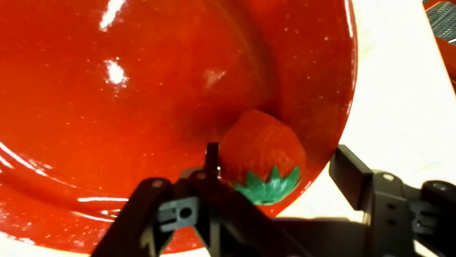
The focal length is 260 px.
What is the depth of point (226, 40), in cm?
13.1
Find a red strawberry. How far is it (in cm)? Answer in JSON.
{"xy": [261, 150], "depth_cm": 12.8}
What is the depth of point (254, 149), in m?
0.13
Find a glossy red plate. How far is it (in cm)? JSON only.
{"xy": [106, 125], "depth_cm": 15.8}
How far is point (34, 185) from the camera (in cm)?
17.1
